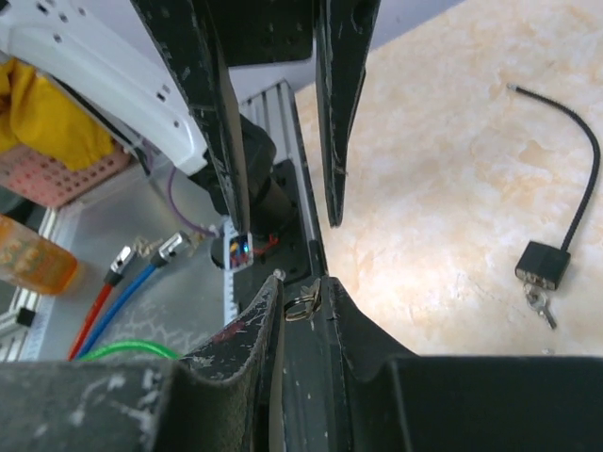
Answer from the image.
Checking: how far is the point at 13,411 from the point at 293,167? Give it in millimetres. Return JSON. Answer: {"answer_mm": 546}
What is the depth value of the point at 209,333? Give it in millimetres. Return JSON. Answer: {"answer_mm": 478}
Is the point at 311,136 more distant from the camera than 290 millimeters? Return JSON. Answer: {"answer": true}
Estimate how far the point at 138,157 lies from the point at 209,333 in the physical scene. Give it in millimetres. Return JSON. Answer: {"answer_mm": 424}
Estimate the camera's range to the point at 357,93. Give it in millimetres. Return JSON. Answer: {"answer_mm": 142}
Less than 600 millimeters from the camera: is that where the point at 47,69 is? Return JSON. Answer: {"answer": true}
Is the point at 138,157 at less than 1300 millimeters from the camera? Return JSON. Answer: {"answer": true}
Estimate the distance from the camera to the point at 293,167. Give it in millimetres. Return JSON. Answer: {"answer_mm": 569}
